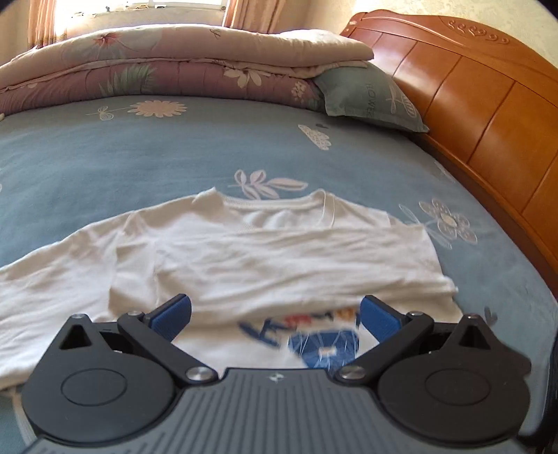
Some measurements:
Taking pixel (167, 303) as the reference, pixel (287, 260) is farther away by 5.9 in.
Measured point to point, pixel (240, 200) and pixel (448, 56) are 41.3 in apart.
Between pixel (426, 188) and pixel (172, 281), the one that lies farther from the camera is pixel (426, 188).
